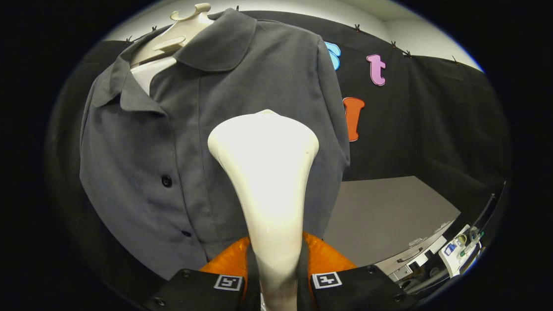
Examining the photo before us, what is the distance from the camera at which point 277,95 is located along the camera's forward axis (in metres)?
0.183

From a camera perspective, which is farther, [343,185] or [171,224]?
[343,185]

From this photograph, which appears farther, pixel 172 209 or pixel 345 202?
pixel 345 202

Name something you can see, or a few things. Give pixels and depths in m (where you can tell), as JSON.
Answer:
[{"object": "cream garment steamer", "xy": [265, 181], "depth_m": 0.104}, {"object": "pale mannequin", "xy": [179, 30]}, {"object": "buttons", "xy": [167, 181], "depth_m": 0.169}, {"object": "grey shirt", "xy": [154, 147], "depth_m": 0.156}]

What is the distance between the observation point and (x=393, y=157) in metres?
1.151

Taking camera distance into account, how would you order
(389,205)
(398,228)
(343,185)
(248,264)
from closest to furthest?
(248,264)
(398,228)
(389,205)
(343,185)

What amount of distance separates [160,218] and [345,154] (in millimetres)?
301

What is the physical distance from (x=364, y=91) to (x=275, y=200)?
3.737ft

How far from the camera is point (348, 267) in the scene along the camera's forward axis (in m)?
0.068

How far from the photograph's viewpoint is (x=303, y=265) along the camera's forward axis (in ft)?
0.262

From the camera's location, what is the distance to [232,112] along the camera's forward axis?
0.570ft

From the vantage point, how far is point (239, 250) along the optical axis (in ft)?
0.330

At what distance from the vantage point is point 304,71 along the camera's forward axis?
0.182m

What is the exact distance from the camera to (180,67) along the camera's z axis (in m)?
0.136

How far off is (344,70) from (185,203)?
3.599ft

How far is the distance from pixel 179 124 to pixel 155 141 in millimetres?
42

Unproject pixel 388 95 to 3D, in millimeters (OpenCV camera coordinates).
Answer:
(864, -556, 923)

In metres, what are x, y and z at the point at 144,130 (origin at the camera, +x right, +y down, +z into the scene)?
(-0.164, -0.039, 0.143)
